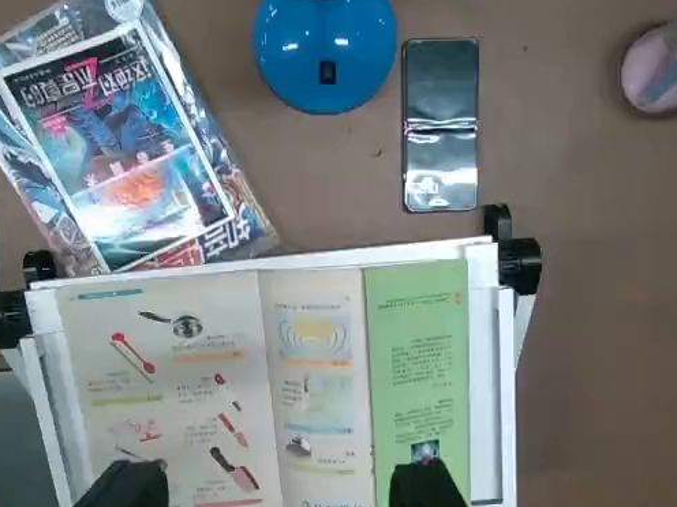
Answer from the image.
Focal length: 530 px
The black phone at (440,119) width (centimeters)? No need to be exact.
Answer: 8 centimeters, roughly.
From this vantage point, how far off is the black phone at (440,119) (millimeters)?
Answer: About 528 millimeters.
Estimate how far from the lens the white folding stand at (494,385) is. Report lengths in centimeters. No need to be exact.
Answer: 47 centimeters, roughly.
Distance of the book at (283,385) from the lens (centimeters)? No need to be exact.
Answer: It's roughly 44 centimeters from the lens.
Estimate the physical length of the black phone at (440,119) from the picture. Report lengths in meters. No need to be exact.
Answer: Approximately 0.17 meters.
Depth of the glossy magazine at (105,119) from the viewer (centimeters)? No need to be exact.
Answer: The depth is 50 centimeters.
